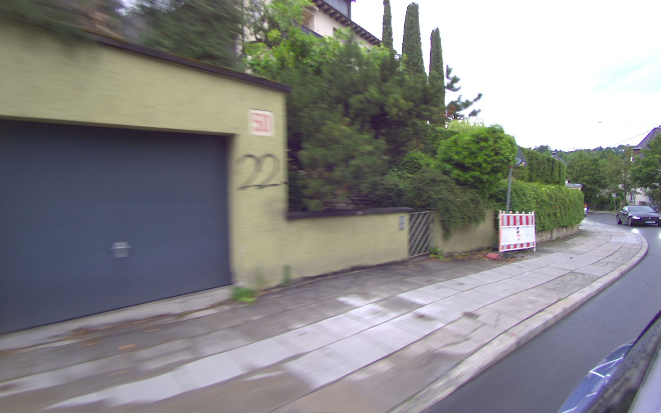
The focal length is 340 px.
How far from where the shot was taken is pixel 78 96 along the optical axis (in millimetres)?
3533

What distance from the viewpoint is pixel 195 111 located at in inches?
169

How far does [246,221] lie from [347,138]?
178cm

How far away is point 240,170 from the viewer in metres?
4.70

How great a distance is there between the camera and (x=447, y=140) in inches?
347

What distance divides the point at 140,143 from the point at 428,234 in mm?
6507

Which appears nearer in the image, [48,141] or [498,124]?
[48,141]

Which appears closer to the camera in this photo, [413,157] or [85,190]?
[85,190]

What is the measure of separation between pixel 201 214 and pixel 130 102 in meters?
1.59

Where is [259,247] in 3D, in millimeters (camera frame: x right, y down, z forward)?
(-961, 623, 4936)

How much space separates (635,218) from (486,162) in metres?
25.2

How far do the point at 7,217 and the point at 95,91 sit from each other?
1495 mm

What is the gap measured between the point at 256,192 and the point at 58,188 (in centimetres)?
224

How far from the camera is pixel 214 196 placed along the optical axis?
189 inches

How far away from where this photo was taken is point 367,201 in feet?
31.2

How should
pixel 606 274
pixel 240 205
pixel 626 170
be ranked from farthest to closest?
pixel 626 170
pixel 606 274
pixel 240 205

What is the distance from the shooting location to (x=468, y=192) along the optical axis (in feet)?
26.4

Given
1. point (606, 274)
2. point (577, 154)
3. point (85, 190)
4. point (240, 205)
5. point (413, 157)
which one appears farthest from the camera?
point (577, 154)

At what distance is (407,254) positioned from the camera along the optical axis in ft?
23.4

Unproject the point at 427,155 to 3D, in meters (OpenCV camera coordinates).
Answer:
(3.15, -1.42, 10.64)

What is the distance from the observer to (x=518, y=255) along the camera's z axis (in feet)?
27.8

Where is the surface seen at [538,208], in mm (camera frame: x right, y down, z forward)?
(6664, 167, 10720)

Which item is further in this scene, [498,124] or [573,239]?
[573,239]
